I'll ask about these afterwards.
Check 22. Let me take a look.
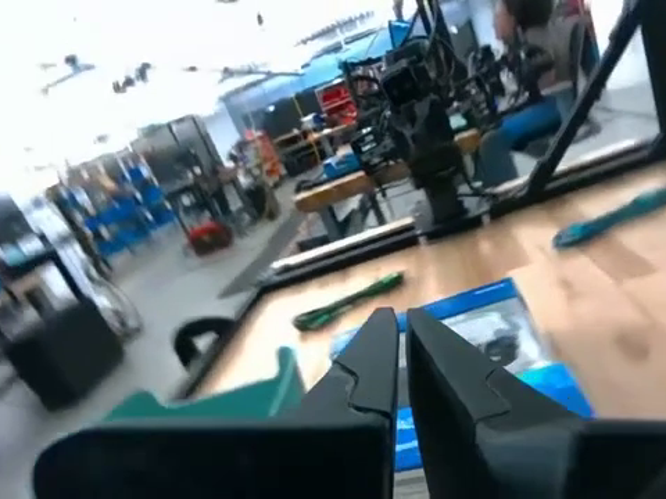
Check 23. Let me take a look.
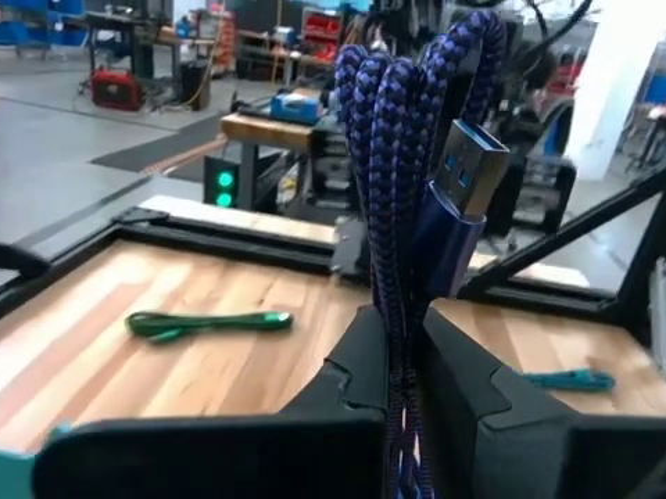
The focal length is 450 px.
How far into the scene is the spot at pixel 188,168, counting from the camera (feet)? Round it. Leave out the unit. 12
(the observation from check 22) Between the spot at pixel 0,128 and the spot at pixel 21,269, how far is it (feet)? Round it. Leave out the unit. 5
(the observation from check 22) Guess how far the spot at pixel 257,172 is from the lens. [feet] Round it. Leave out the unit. 18
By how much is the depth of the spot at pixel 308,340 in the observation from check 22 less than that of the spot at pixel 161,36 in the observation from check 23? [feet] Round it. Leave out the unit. 14
